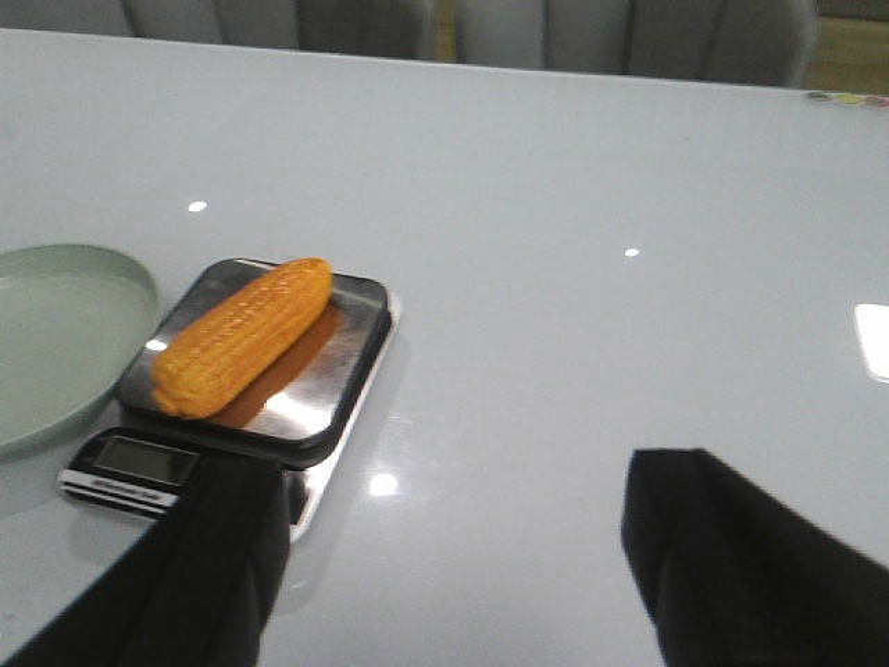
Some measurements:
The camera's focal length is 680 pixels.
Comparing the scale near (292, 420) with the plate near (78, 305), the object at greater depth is the plate.
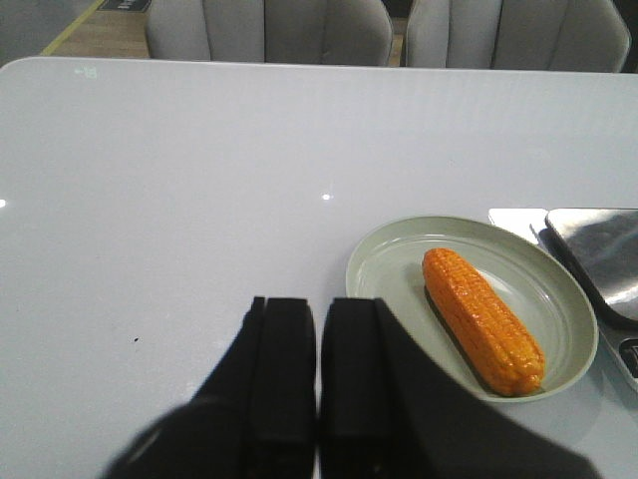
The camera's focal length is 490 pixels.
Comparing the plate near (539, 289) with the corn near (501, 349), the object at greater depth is the plate.
